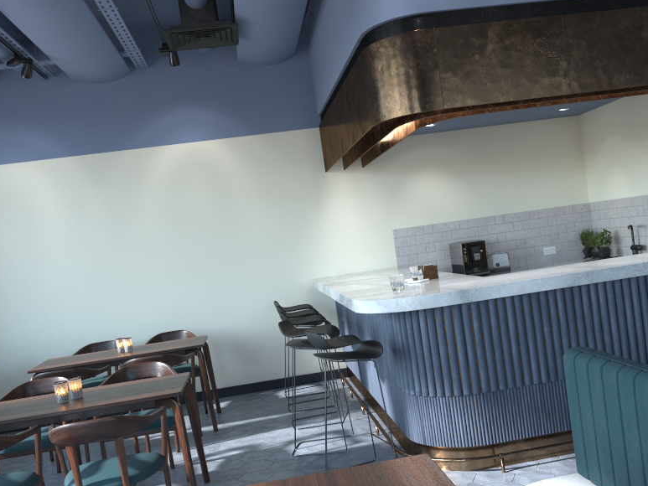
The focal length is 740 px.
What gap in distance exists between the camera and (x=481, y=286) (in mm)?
4393

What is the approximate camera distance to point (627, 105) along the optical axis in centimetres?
717

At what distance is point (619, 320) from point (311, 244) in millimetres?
3980

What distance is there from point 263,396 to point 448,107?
404cm

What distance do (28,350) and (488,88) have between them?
5411 millimetres

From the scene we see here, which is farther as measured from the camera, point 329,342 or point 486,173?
point 486,173

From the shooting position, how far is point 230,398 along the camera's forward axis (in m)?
7.69

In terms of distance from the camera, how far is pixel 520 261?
8.14m

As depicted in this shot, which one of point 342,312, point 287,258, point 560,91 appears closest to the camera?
point 560,91

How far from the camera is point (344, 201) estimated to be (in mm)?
7950

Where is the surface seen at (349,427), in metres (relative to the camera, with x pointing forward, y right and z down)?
(5.83, 0.20, 1.46)

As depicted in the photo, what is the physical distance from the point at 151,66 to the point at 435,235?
136 inches

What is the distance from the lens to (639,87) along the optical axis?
4929mm

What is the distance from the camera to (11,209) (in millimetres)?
7614

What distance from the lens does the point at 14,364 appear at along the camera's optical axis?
24.9 ft

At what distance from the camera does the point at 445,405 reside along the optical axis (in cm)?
444

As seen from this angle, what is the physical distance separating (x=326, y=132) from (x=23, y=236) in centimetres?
322

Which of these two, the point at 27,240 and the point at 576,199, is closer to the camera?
the point at 27,240

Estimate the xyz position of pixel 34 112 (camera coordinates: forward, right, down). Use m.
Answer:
(7.64, -2.91, -1.31)

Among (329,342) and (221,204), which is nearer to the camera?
(329,342)

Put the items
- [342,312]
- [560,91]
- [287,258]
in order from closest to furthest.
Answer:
1. [560,91]
2. [342,312]
3. [287,258]

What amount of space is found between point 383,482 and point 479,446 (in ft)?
7.73

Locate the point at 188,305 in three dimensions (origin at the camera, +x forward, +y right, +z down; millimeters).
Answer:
(7776, -1410, 651)
